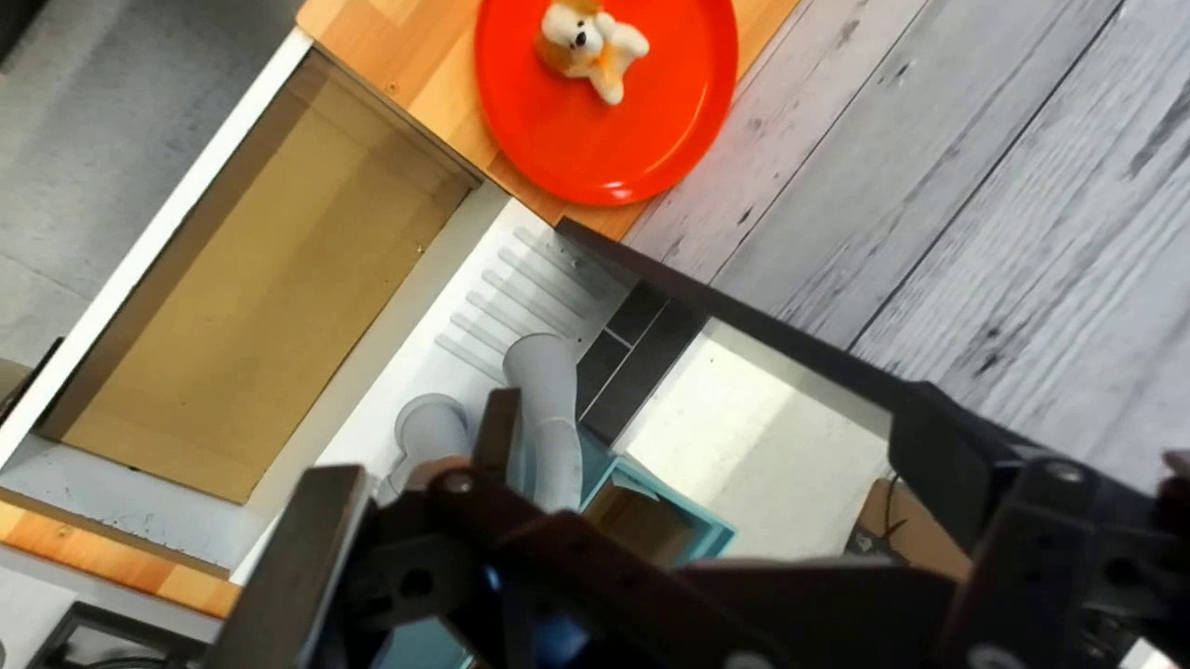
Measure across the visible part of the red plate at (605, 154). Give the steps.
Real size: about 16.8 cm
Opposite edges: (482, 102), (730, 102)
Apparent size = 730 - 482 = 248 px
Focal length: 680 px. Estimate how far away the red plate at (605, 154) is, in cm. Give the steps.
Distance from the camera = focal length * real size / apparent size = 680 * 16.8 / 248 = 46.1 cm
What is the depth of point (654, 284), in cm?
35.1
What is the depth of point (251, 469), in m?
0.550
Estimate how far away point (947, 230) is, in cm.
29.0
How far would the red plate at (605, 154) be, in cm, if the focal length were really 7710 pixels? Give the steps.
Distance from the camera = focal length * real size / apparent size = 7710 * 16.8 / 248 = 522.3 cm
